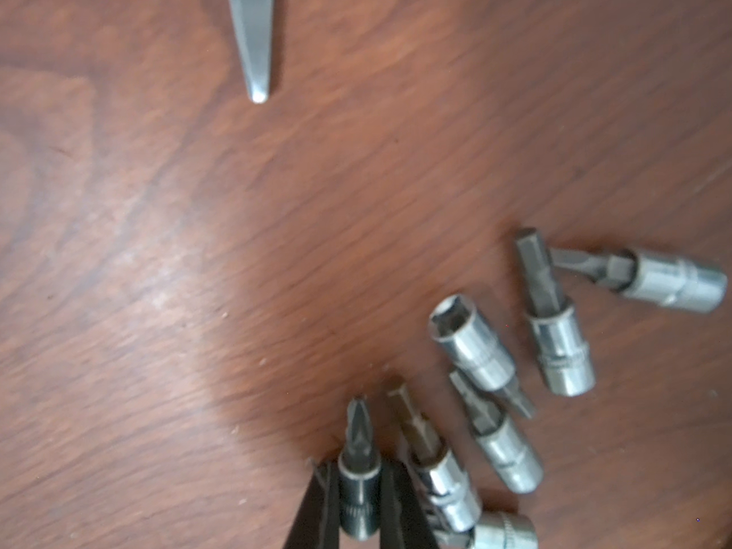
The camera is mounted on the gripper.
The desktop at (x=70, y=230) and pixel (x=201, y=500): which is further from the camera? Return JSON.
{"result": "pixel (x=201, y=500)"}
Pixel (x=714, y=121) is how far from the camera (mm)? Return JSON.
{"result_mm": 73}
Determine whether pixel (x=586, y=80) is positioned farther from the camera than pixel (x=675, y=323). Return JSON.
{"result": false}
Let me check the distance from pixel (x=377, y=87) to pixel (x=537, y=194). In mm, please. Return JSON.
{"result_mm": 36}
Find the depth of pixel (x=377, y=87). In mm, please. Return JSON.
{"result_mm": 64}
